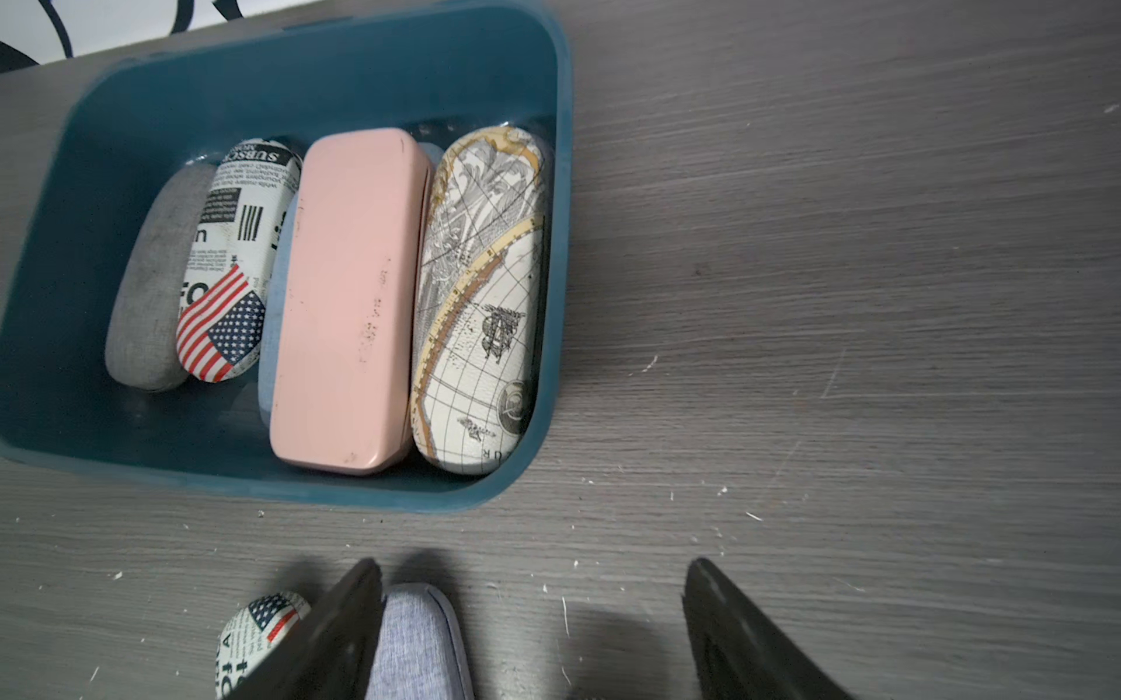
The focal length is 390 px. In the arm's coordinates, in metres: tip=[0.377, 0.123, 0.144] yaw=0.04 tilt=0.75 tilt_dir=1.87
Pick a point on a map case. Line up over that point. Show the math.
Map case: pixel (486, 302)
Spot straight below the gripper: (598, 513)
Error right in the picture ≈ -0.039 m
Error up in the picture ≈ 0.090 m
Picture right, in the arm's axes = (cos(yaw), sin(yaw)) = (cos(0.04), sin(0.04)) = (0.999, 0.040)
Picture up, in the arm's axes = (-sin(yaw), cos(yaw)) = (-0.040, 0.999)
Move = error right × picture right + error up × picture up = -0.039 × (0.999, 0.040) + 0.090 × (-0.040, 0.999) = (-0.043, 0.088) m
Target = tip + move = (0.377, 0.123) + (-0.043, 0.088) = (0.334, 0.211) m
Length of the move = √((-0.043)² + 0.088²) = 0.098 m
Lined up before the move (within 0.02 m)? 0.098 ≥ 0.02, so no
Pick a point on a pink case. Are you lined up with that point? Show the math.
Pink case: pixel (352, 302)
Spot straight below the gripper: (598, 513)
Error right in the picture ≈ -0.110 m
Error up in the picture ≈ 0.096 m
Picture right, in the arm's axes = (cos(yaw), sin(yaw)) = (cos(0.04), sin(0.04)) = (0.999, 0.040)
Picture up, in the arm's axes = (-sin(yaw), cos(yaw)) = (-0.040, 0.999)
Move = error right × picture right + error up × picture up = -0.110 × (0.999, 0.040) + 0.096 × (-0.040, 0.999) = (-0.114, 0.092) m
Target = tip + move = (0.377, 0.123) + (-0.114, 0.092) = (0.263, 0.215) m
Length of the move = √((-0.114)² + 0.092²) = 0.146 m
Lined up (within 0.02 m)? 0.146 ≥ 0.02, so no
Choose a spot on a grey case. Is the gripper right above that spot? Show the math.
Grey case: pixel (152, 290)
Spot straight below the gripper: (598, 513)
Error right in the picture ≈ -0.286 m
Error up in the picture ≈ 0.129 m
Picture right, in the arm's axes = (cos(yaw), sin(yaw)) = (cos(0.04), sin(0.04)) = (0.999, 0.040)
Picture up, in the arm's axes = (-sin(yaw), cos(yaw)) = (-0.040, 0.999)
Move = error right × picture right + error up × picture up = -0.286 × (0.999, 0.040) + 0.129 × (-0.040, 0.999) = (-0.291, 0.117) m
Target = tip + move = (0.377, 0.123) + (-0.291, 0.117) = (0.086, 0.240) m
Length of the move = √((-0.291)² + 0.117²) = 0.314 m
Lined up (within 0.02 m)? 0.314 ≥ 0.02, so no
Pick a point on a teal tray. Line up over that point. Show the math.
Teal tray: pixel (561, 182)
Spot straight below the gripper: (598, 513)
Error right in the picture ≈ -0.004 m
Error up in the picture ≈ 0.142 m
Picture right, in the arm's axes = (cos(yaw), sin(yaw)) = (cos(0.04), sin(0.04)) = (0.999, 0.040)
Picture up, in the arm's axes = (-sin(yaw), cos(yaw)) = (-0.040, 0.999)
Move = error right × picture right + error up × picture up = -0.004 × (0.999, 0.040) + 0.142 × (-0.040, 0.999) = (-0.010, 0.142) m
Target = tip + move = (0.377, 0.123) + (-0.010, 0.142) = (0.367, 0.265) m
Length of the move = √((-0.010)² + 0.142²) = 0.142 m
Lined up before the move (within 0.02 m)? 0.142 ≥ 0.02, so no
